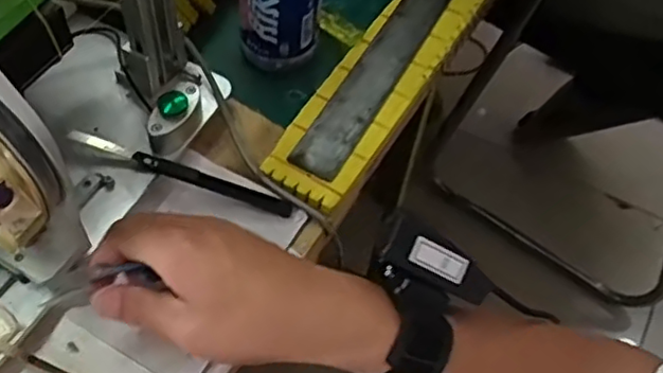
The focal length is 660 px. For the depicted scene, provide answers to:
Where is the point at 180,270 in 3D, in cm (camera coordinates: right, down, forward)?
(-8.5, 4.7, 36.1)

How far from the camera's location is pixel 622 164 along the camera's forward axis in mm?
1273

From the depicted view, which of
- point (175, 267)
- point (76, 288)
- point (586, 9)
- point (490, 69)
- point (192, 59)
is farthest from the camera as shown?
point (490, 69)

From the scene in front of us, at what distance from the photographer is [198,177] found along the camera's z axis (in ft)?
1.605

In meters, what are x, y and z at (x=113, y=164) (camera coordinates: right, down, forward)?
(-0.165, -0.017, 0.486)

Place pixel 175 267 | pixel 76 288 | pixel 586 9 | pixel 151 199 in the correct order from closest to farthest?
pixel 175 267 < pixel 76 288 < pixel 151 199 < pixel 586 9

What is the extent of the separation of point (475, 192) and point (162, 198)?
111.7 centimetres

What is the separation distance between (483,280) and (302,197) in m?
0.159

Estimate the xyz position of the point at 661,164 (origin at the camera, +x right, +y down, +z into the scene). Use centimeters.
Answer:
(56.7, -3.6, 121.8)

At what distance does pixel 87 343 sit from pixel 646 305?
104.6 centimetres

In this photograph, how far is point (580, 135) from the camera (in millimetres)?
1307

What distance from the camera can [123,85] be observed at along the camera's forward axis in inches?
21.21

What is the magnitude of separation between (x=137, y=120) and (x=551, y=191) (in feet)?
3.565

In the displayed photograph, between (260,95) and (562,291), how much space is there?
86.5cm

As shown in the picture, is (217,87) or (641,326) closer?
(217,87)

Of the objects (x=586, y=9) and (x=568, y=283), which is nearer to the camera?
(x=586, y=9)

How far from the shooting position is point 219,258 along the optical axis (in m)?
0.359

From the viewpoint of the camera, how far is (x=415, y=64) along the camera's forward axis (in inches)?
23.34

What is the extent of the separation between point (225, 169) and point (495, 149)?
101.7 centimetres

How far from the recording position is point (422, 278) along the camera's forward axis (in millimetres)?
394

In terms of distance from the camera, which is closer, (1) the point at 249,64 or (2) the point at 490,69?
(1) the point at 249,64

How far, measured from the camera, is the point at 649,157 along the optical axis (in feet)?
4.008

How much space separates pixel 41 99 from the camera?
0.512m
